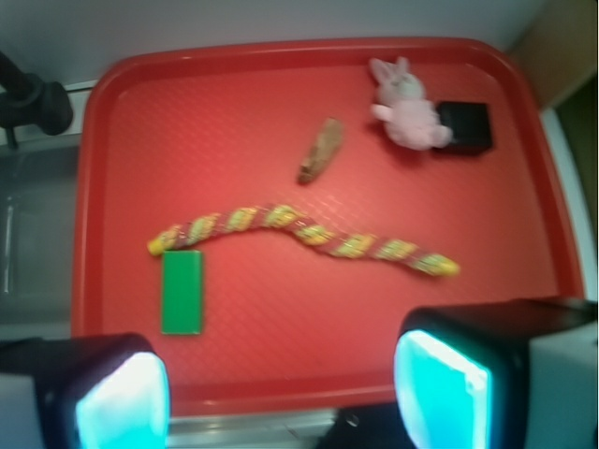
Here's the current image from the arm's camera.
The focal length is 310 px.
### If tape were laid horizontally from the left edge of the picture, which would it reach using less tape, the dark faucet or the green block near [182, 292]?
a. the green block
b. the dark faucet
b. the dark faucet

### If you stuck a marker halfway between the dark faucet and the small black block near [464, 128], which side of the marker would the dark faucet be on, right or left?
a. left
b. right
a. left

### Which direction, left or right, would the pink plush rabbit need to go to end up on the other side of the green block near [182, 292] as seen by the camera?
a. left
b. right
a. left

